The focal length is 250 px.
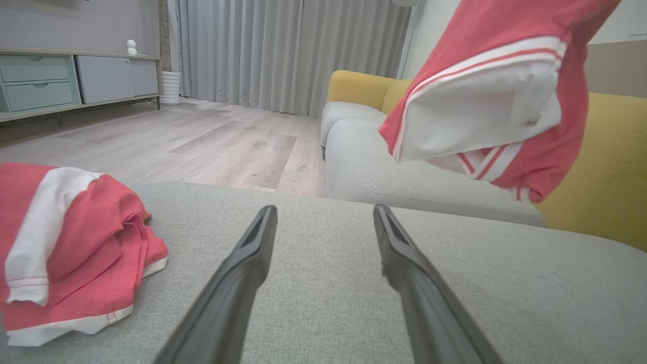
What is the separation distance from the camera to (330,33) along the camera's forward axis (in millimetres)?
3211

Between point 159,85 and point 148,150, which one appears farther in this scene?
point 159,85

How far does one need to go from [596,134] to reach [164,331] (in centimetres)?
97.1

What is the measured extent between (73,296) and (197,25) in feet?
13.23

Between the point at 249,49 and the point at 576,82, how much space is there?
3.82 m

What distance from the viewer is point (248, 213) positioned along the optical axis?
358 millimetres

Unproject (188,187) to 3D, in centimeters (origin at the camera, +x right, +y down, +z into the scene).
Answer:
(-23.3, -1.0, 42.4)

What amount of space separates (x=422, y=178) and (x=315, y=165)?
1.11 metres

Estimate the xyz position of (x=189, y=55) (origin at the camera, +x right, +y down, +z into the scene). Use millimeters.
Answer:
(-1832, -1881, 3307)

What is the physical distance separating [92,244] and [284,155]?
164.9 cm

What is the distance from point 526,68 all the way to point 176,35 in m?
4.05

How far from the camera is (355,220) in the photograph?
1.255 feet

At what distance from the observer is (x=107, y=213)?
207 mm

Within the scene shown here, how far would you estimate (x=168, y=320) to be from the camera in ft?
0.64

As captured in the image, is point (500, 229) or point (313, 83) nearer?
point (500, 229)

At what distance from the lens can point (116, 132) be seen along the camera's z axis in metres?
1.69

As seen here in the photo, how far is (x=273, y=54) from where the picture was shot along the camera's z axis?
3.29 metres

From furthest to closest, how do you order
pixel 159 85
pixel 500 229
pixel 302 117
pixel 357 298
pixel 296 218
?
pixel 302 117, pixel 159 85, pixel 500 229, pixel 296 218, pixel 357 298

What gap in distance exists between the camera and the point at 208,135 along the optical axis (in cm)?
198.1

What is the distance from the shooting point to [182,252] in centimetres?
26.5

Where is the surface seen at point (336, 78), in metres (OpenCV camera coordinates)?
(0.139, -1.230, 2.649)

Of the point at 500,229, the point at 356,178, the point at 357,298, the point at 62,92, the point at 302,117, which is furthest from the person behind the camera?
the point at 302,117

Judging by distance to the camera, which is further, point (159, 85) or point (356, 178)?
point (159, 85)
